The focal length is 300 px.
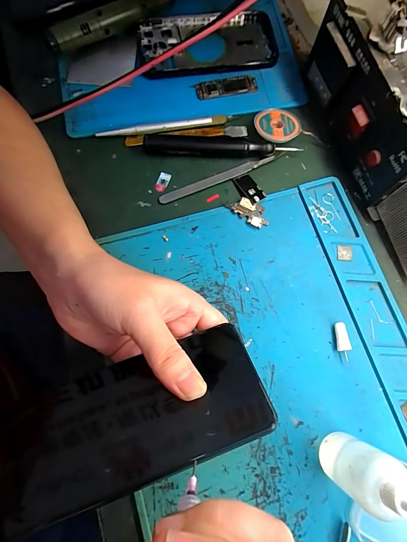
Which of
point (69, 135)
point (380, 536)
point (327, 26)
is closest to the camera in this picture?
point (380, 536)

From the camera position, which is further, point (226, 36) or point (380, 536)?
point (226, 36)

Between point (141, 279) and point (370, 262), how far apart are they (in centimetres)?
20.3

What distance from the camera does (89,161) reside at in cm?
29.4

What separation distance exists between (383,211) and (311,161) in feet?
0.271

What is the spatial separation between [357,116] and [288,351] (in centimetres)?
20.2

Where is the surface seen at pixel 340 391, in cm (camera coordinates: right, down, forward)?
(11.1, 9.8, 23.8)

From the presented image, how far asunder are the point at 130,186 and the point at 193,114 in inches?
3.86

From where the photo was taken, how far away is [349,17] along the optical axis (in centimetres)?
23.1

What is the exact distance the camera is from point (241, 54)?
0.320 meters

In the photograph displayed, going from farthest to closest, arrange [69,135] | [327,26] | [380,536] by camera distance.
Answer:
[69,135] > [327,26] > [380,536]

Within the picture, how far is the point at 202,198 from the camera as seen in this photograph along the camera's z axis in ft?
0.943

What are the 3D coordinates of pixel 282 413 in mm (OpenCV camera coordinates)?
(63, 113, 235)

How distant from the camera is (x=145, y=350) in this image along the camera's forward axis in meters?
0.177

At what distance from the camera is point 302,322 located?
0.253m

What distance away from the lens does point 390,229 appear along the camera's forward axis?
265 millimetres

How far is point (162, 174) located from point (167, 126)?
0.051 m

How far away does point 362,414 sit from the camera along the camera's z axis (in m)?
0.234

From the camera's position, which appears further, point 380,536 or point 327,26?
point 327,26

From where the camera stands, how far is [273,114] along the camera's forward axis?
0.299m

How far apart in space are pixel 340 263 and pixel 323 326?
5.9cm

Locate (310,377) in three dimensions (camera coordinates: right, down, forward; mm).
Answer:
(87, 87, 241)

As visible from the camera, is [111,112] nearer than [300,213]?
No
